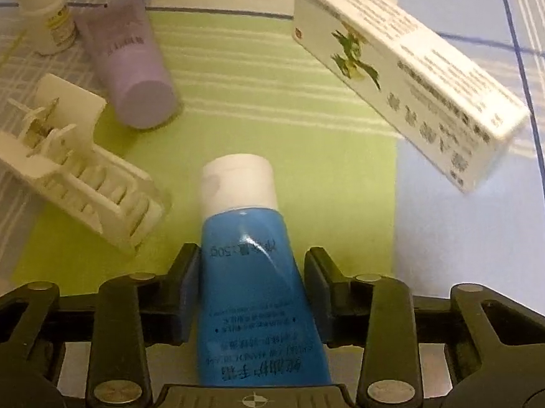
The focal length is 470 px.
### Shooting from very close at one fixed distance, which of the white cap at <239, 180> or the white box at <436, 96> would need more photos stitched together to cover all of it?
the white box

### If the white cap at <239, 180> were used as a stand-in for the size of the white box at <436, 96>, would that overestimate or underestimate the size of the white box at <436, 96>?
underestimate

